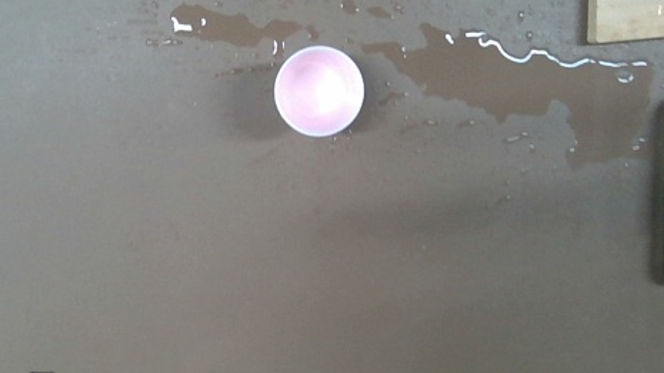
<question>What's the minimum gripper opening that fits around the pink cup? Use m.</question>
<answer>0.077 m</answer>
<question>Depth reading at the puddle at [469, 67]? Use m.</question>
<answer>0.553 m</answer>
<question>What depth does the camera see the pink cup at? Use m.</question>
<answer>0.499 m</answer>
